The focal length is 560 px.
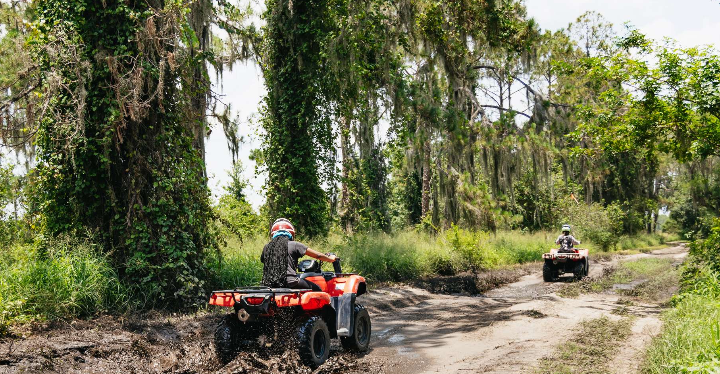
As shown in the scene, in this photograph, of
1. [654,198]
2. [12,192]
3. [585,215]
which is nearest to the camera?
[12,192]

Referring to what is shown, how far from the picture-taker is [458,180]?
912 inches

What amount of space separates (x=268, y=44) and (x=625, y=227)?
35812 millimetres

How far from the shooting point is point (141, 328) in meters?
7.97

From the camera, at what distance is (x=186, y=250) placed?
31.7 feet

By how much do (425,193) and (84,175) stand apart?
20.7 meters

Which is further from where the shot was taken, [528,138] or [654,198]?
[654,198]

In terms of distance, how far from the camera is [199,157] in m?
10.4

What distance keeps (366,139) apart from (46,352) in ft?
41.2

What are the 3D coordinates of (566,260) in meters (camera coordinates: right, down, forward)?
(6.32, 2.26, 17.03)

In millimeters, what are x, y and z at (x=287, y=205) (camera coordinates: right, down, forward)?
(-2169, 560, 16928)

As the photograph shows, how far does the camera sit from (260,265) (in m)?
11.3

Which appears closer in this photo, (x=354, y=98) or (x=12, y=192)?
(x=12, y=192)

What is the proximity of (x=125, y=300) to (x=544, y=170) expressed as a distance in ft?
70.7

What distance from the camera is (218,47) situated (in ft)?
64.6

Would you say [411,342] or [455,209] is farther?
[455,209]

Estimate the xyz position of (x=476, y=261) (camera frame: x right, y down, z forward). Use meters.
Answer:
(3.92, 2.51, 18.85)

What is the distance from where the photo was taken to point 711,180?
150ft

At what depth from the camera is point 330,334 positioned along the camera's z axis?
22.9 feet

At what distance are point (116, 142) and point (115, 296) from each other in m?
2.48

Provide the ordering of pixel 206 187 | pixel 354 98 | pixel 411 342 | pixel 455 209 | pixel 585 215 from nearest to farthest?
pixel 411 342 < pixel 206 187 < pixel 354 98 < pixel 455 209 < pixel 585 215

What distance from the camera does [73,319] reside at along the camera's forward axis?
7.64m

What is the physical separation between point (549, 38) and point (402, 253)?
1016 cm
